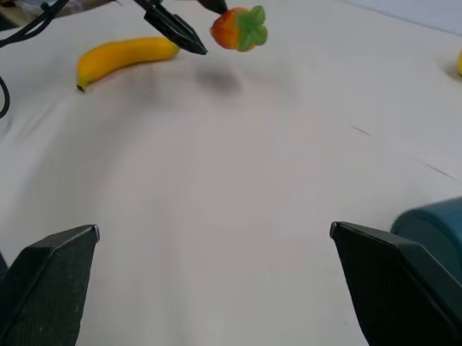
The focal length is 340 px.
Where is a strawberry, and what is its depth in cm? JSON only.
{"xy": [238, 30], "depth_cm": 39.4}
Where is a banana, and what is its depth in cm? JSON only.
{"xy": [112, 56], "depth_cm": 45.7}
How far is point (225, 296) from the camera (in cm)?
25.2
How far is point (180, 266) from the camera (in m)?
0.27
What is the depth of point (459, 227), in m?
0.21
